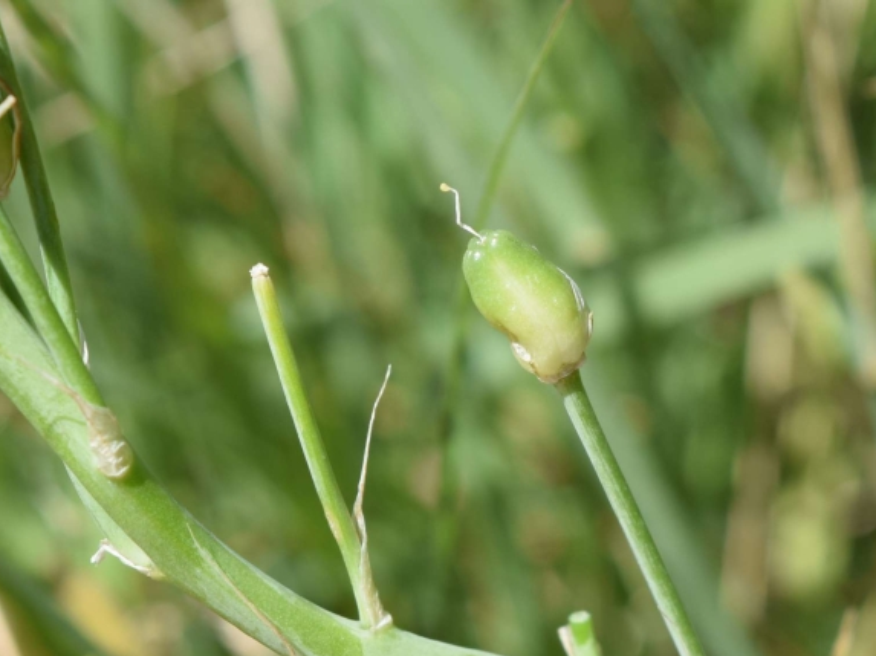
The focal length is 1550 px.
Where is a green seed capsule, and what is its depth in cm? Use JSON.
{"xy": [528, 302], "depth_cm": 8.3}
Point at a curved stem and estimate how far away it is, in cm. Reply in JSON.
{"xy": [314, 448], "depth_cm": 8.7}
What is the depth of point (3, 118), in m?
0.09
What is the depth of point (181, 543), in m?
0.09
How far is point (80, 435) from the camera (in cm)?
8.4
